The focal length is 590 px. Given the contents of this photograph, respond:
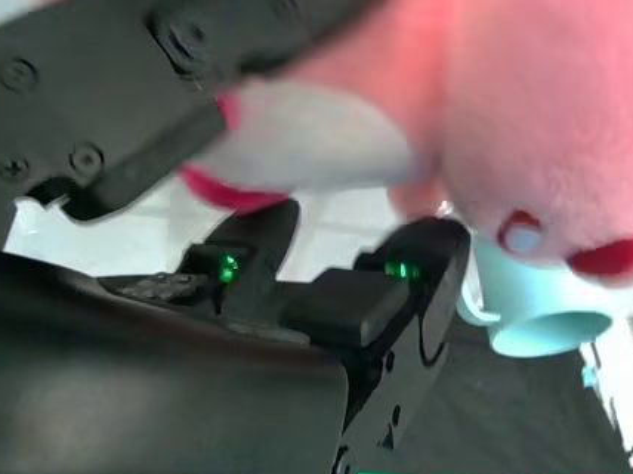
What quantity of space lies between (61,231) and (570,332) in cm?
34.1

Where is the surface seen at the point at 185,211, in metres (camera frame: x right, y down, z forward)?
(-0.085, -0.017, 0.389)

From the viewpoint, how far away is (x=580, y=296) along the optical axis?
0.328 metres

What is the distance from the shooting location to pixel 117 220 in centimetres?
39.3

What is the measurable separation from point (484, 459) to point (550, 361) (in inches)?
8.74

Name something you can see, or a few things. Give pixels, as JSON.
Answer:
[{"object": "doll", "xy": [595, 62]}]

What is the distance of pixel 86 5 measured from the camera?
0.249 feet

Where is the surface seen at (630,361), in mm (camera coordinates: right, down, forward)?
(1012, 401, 1801)

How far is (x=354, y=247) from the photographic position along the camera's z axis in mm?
435

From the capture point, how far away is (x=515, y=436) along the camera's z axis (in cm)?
87.5

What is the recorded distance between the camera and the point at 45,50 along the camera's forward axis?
7.3 cm

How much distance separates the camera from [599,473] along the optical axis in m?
0.901

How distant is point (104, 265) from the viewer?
1.446 ft
